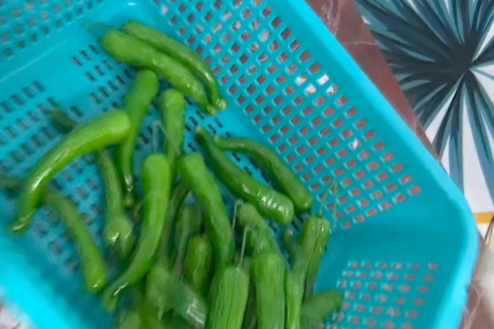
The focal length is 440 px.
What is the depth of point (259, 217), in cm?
35.7
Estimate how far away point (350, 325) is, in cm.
32.3
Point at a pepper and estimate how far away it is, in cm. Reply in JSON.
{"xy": [106, 128], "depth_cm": 31.3}
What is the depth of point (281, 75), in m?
0.356
